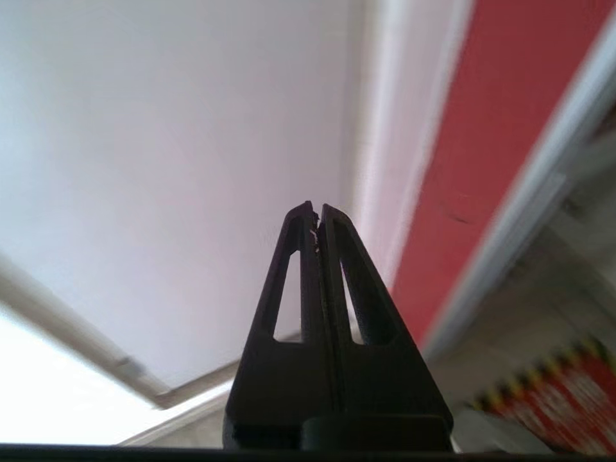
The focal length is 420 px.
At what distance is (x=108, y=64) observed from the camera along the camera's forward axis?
523mm

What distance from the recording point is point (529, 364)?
4.794 feet

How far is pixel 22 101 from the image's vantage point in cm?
50.4

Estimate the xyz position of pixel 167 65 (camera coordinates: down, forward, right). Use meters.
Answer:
(-0.221, 0.547, -0.188)

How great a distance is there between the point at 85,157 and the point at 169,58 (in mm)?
196

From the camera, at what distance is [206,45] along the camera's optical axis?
543 mm

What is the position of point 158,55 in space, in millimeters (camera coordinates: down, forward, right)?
(-229, 533, -195)

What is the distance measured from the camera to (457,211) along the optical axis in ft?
2.511

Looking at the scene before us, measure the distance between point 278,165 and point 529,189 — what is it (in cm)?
39.4

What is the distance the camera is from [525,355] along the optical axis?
1463 millimetres

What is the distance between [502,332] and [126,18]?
4.943ft

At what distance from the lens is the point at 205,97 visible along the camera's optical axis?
0.616 metres

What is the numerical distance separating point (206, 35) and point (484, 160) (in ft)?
1.408

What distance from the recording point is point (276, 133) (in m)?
0.698

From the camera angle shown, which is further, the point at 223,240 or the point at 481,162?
the point at 223,240

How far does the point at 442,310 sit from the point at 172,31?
799 mm

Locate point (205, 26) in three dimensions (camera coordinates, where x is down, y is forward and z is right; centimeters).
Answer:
(-26.2, 52.6, -13.2)

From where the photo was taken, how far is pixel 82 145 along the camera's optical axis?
58.0cm

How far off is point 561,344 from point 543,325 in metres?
0.080
